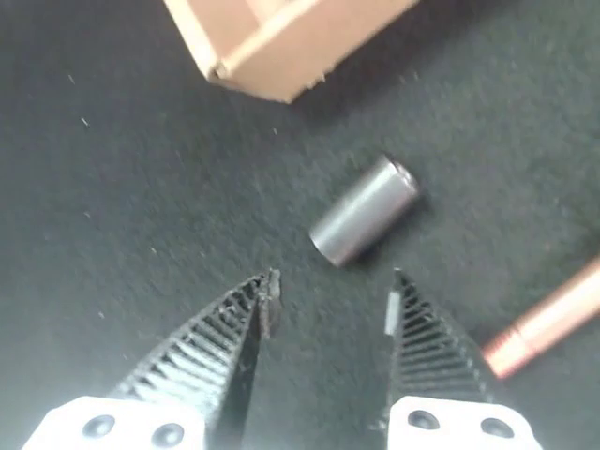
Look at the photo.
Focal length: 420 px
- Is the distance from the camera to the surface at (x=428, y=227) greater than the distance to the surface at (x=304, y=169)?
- no
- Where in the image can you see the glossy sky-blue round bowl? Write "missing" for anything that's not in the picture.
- missing
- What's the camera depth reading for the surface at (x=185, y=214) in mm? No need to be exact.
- approx. 208 mm
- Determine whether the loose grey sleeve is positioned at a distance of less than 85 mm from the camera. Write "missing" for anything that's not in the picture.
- no
